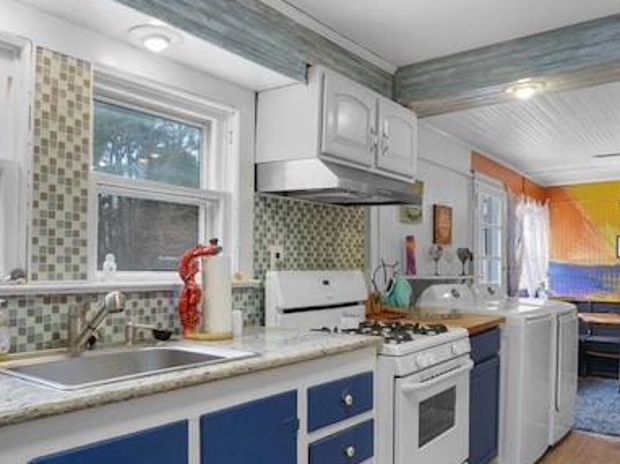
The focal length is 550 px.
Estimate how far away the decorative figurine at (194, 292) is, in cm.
219.7
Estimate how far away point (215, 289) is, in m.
2.205
